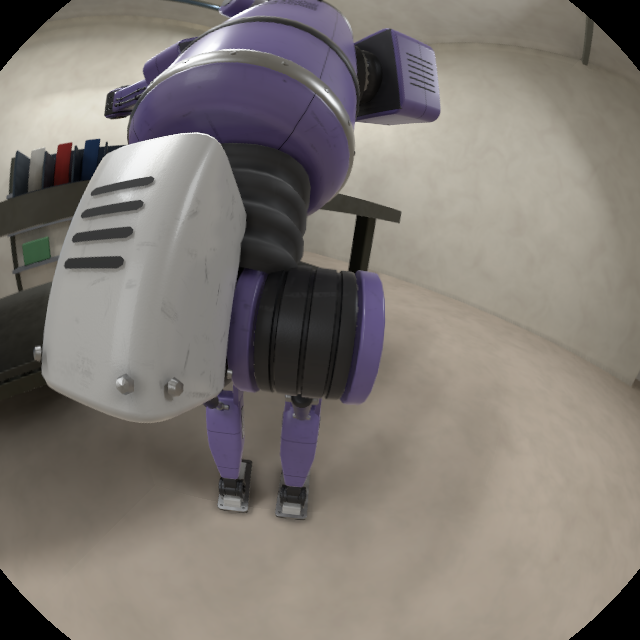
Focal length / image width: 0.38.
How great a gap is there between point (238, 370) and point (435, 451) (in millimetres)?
1052

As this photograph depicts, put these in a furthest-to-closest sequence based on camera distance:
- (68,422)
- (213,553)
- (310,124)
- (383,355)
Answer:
(383,355)
(68,422)
(213,553)
(310,124)

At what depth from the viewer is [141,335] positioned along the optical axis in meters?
0.060

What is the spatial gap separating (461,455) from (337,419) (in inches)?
23.54

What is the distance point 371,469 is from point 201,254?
0.949 m

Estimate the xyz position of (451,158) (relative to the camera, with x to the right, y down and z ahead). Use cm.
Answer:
(181.4, -222.7, 251.0)

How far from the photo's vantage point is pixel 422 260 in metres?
3.284

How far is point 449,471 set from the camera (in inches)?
30.15

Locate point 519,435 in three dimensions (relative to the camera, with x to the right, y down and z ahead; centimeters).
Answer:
(108.1, 62.6, 90.5)

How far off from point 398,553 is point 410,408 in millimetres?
726

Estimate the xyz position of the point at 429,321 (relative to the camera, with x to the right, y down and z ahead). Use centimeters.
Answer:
(105.7, 1.4, 219.9)

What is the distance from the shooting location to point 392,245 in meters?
3.555

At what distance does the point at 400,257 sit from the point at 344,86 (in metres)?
3.669

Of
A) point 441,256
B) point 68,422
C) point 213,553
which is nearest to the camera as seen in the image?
point 213,553

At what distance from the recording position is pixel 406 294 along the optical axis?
9.560ft

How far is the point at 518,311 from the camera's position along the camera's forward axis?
2457 mm

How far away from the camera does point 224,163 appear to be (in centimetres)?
8.6

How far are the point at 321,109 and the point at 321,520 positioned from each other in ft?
2.964

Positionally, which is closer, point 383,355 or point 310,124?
point 310,124

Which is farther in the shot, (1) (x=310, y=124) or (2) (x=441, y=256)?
(2) (x=441, y=256)

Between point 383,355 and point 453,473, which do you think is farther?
point 383,355

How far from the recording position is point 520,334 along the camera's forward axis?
2238 millimetres

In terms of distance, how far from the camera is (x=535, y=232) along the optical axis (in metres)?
2.052
